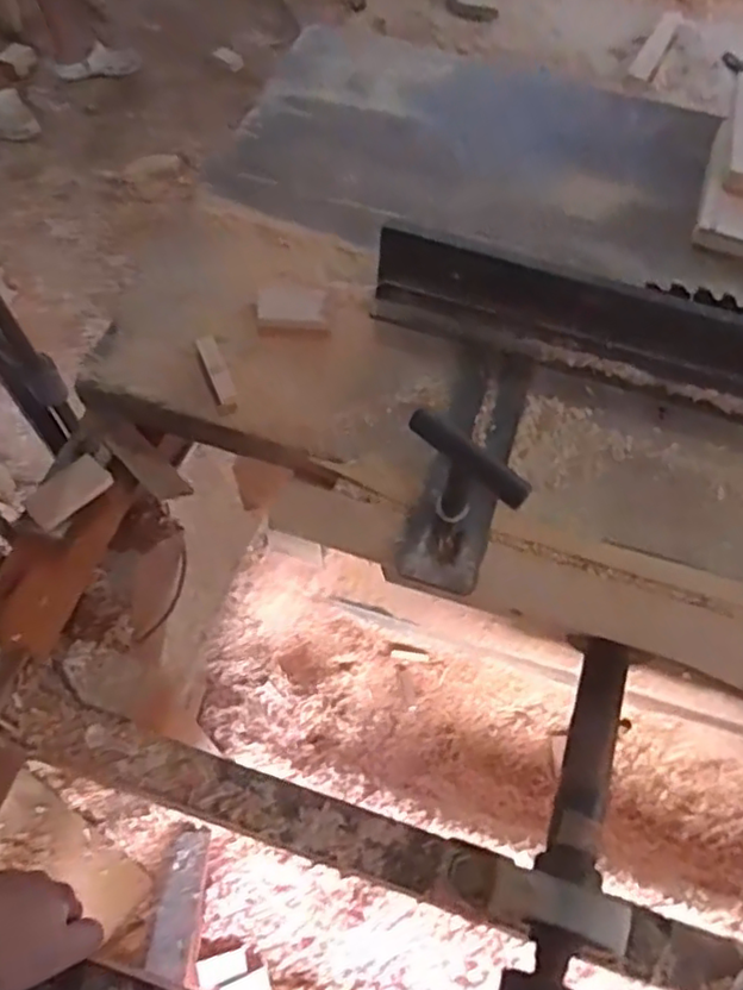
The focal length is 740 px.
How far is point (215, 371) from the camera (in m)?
0.673
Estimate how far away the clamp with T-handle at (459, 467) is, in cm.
59.3
